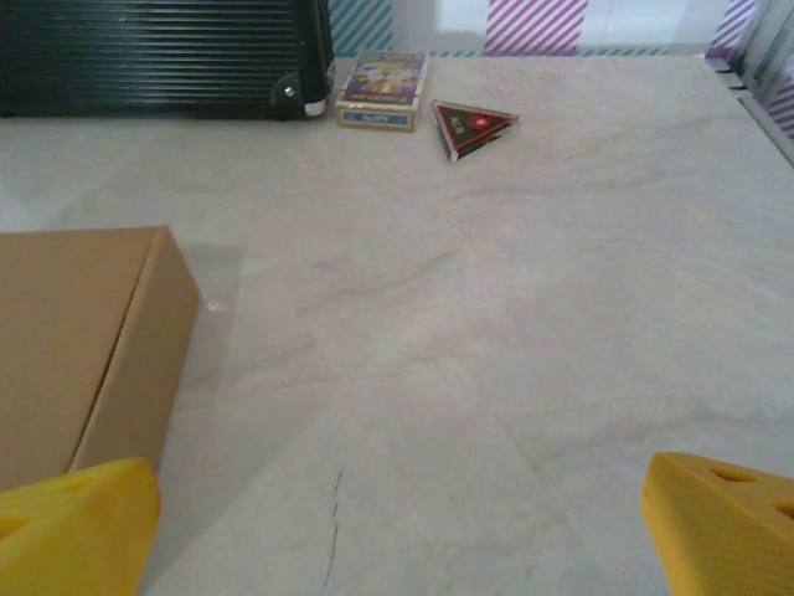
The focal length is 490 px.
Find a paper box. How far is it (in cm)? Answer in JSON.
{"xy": [77, 343], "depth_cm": 18.8}
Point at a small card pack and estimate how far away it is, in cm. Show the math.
Pixel: (381, 88)
Endpoints: (341, 88), (420, 94)
Span in the image = sqrt((420 - 341)**2 + (94 - 88)**2) = 79 px
Real span ~ 6.0 cm
Depth = focal length * real span / span in the image = 490 * 6.0 / 79 = 37.2 cm
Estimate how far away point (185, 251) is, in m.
0.289
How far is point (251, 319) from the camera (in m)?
0.257
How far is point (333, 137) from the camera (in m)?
0.361
